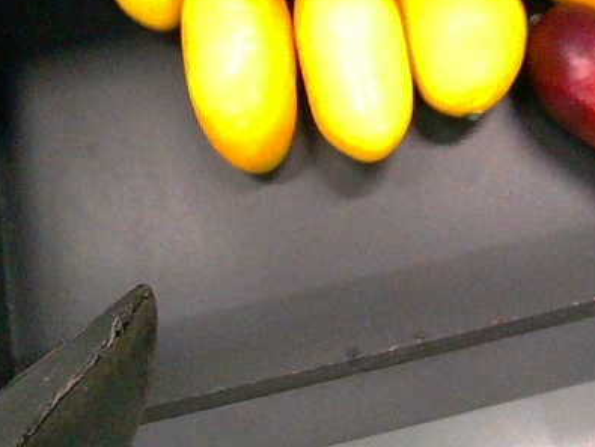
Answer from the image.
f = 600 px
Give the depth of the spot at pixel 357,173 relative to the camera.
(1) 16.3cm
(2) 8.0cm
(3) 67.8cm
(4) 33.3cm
4
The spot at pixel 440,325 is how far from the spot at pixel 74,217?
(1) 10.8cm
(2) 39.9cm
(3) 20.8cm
3
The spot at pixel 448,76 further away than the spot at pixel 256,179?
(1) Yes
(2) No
2
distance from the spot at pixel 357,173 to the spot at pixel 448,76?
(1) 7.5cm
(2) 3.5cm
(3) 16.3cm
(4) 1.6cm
1
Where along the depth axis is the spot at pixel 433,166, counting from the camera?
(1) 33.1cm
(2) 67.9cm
1
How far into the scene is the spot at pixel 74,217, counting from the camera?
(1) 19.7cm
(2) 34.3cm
2
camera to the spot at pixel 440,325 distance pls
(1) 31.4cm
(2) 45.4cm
1
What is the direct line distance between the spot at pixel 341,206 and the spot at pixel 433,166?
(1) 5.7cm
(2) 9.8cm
1
